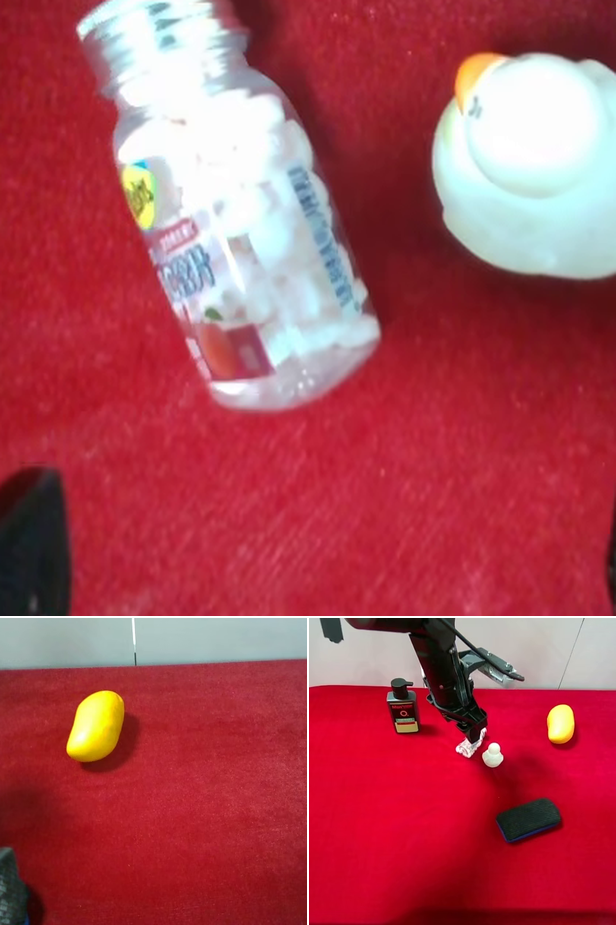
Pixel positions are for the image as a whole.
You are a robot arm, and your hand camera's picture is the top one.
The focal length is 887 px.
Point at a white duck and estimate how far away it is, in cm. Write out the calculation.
Pixel: (551, 167)
Opposite edges: (547, 273), (552, 54)
Size in pixels = √((552 − 547)² + (273 − 54)²) = 219 px
Real size ≈ 4.5 cm
Depth = focal length × real size / size in pixels = 887 × 4.5 / 219 = 18.2 cm
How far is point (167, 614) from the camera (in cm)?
22.0
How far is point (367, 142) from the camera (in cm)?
20.3
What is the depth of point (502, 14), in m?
0.200
